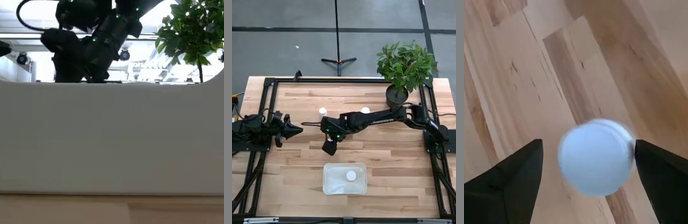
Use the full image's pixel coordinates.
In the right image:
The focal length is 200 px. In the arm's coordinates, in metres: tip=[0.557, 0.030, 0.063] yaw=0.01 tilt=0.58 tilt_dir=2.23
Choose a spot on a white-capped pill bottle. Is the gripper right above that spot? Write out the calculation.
White-capped pill bottle: at (596, 156)
Spot straight below the gripper: (591, 147)
Offset right in the picture ~ 0.007 m
Offset up in the picture ~ -0.003 m
Picture right, in the arm's axes = (cos(yaw), sin(yaw)) = (cos(0.01), sin(0.01)) = (1.000, 0.010)
Picture up, in the arm's axes = (-sin(yaw), cos(yaw)) = (-0.010, 1.000)
Move = offset right * picture right + offset up * picture up = 0.007 * (1.000, 0.010) + (-0.003) * (-0.010, 1.000) = (0.007, -0.003) m
New position = tip + move = (0.557, 0.030) + (0.007, -0.003) = (0.564, 0.027) m
Distance to move = sqrt(0.007**2 + (-0.003)**2) = 0.008 m
Lined up (within 0.02 m)? 0.008 < 0.02, so yes
